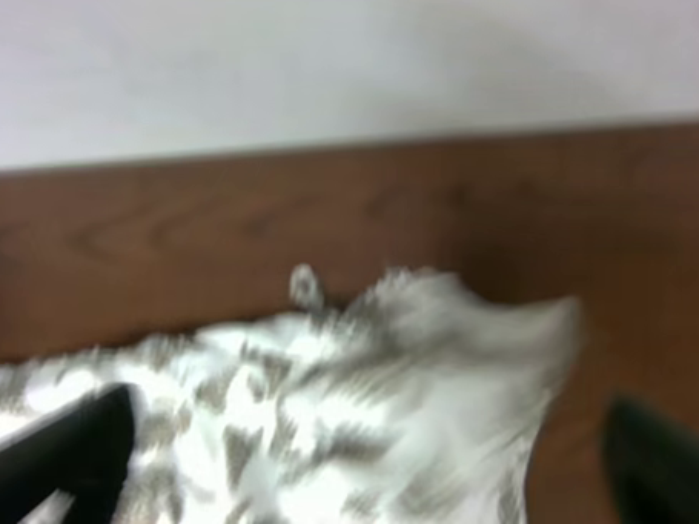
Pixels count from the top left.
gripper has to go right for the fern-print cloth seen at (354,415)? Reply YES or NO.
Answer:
NO
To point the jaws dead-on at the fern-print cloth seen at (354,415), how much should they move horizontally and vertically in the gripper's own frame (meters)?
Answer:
left: 0.015 m, down: 0.251 m
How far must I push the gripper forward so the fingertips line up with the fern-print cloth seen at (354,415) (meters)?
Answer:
0.269 m
